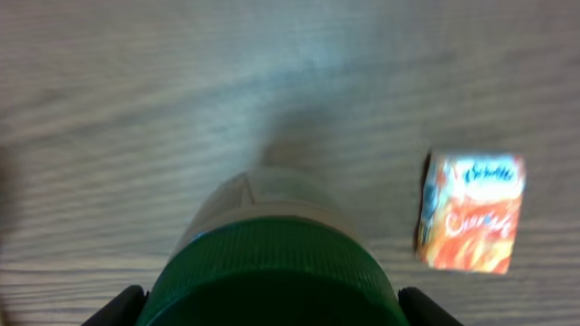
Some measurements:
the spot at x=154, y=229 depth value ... 25.2 cm.
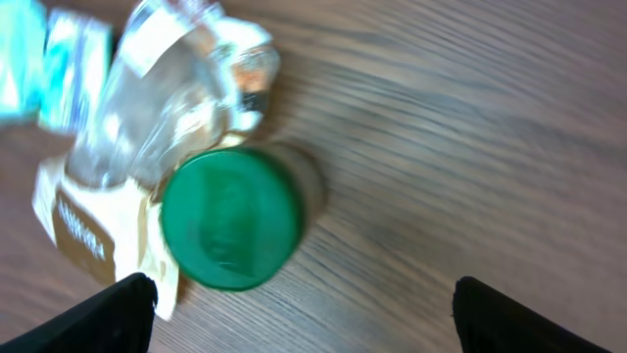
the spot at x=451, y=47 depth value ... 19.3 cm.
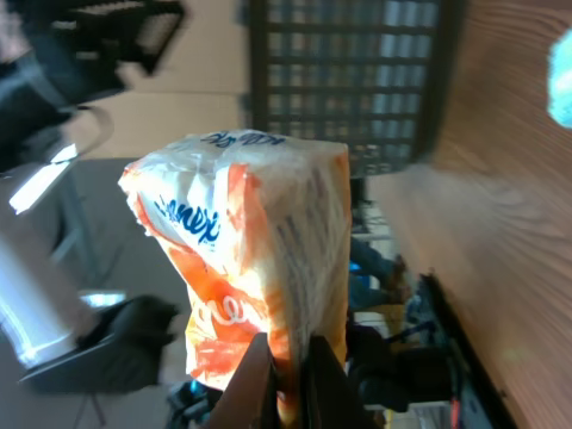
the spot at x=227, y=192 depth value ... 8.3 cm.
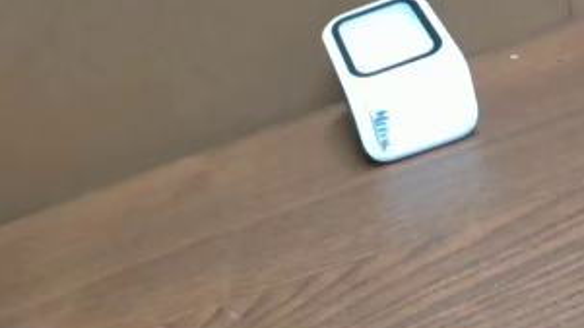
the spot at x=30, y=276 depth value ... 51.8 cm.
